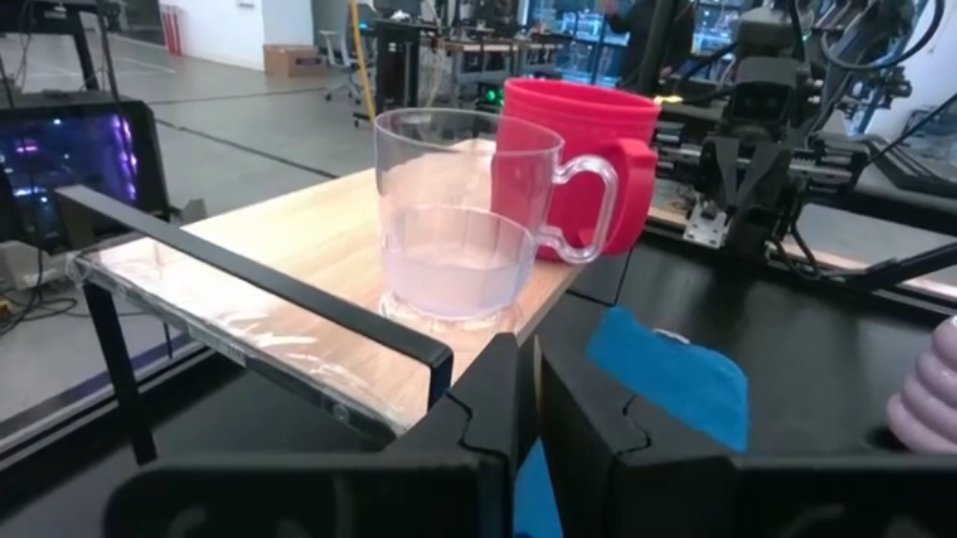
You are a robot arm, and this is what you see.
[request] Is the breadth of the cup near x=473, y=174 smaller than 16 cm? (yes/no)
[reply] Yes
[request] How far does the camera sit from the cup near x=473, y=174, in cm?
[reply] 16.3 cm.
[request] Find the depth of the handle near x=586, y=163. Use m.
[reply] Looks like 0.187 m.
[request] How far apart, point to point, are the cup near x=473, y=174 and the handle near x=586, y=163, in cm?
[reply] Estimated: 5.1 cm.
